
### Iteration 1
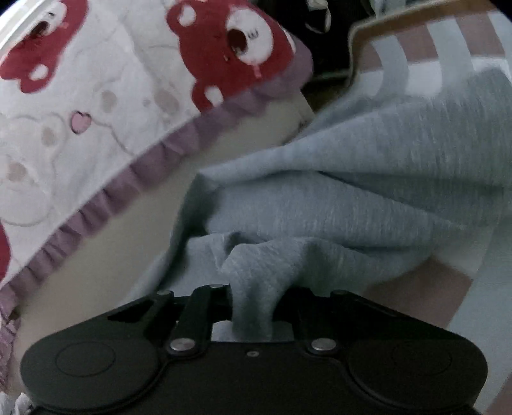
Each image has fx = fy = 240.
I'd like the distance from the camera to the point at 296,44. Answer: About 330 mm.
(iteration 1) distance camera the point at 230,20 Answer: About 288 mm.
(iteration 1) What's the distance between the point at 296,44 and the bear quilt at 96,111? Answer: About 349 mm.

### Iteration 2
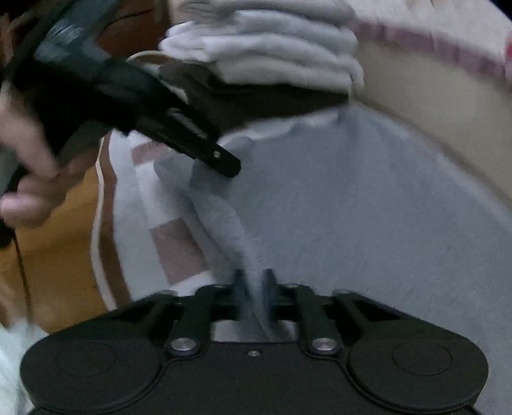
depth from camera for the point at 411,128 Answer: About 388 mm.
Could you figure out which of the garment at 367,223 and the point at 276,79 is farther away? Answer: The point at 276,79.
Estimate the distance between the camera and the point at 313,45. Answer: About 278 mm.

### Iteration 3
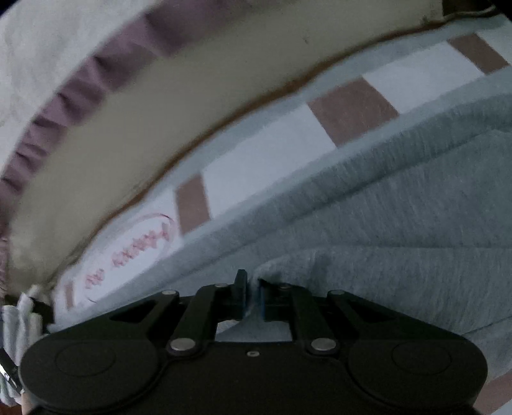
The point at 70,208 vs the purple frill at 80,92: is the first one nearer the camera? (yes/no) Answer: No.
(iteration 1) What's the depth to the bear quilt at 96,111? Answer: About 274 mm.
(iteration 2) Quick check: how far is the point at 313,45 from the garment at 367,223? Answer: About 278 mm.
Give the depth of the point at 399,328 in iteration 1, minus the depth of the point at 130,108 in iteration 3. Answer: -148 mm.
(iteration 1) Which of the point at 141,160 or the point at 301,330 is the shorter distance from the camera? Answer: The point at 301,330.
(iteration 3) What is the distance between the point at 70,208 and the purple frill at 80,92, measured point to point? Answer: About 231 mm.
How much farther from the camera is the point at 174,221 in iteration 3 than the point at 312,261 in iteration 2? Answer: 81 mm.
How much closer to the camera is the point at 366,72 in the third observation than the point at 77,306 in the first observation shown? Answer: 173 mm.
